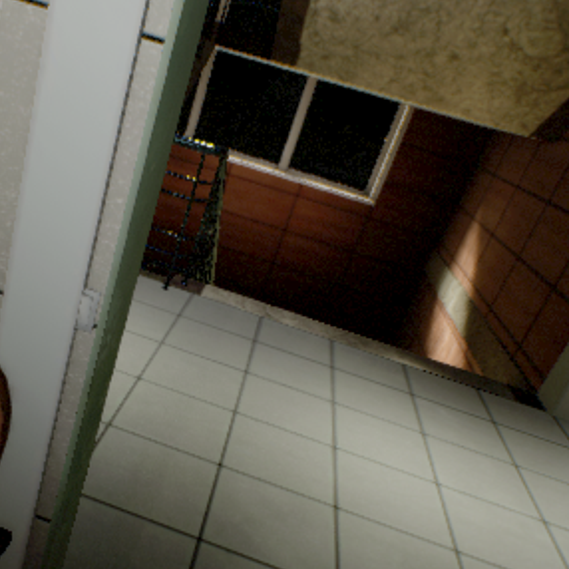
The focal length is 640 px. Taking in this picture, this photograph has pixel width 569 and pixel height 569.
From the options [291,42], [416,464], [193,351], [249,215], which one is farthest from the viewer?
[249,215]

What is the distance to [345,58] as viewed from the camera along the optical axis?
635 cm

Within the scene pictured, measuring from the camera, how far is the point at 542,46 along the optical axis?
5697 mm

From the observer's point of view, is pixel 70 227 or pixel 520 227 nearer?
pixel 70 227

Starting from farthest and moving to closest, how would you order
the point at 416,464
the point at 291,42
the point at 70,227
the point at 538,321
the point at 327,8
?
the point at 291,42
the point at 327,8
the point at 538,321
the point at 416,464
the point at 70,227

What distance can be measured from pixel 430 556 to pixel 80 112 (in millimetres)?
2199

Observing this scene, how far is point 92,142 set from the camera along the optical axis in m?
1.05

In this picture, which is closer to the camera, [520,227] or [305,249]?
[520,227]

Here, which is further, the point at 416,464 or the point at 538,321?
the point at 538,321

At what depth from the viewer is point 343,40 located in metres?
6.14

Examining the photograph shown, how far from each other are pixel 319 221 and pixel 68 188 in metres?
8.37

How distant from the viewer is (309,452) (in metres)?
2.95

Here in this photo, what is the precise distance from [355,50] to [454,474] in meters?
4.18

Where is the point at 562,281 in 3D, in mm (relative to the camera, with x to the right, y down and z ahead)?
(1966, 41, 5318)

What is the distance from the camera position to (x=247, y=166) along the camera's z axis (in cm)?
912

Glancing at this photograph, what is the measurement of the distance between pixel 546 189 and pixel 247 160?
13.7ft

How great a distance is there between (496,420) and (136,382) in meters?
2.31

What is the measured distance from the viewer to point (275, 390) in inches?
136

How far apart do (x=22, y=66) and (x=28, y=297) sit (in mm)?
388

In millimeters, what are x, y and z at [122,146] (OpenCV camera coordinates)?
(-276, -225, 1073)

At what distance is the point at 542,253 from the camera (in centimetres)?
590

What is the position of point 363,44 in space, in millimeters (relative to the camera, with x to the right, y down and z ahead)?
(578, -1992, 6131)

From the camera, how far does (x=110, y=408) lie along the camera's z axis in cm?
268
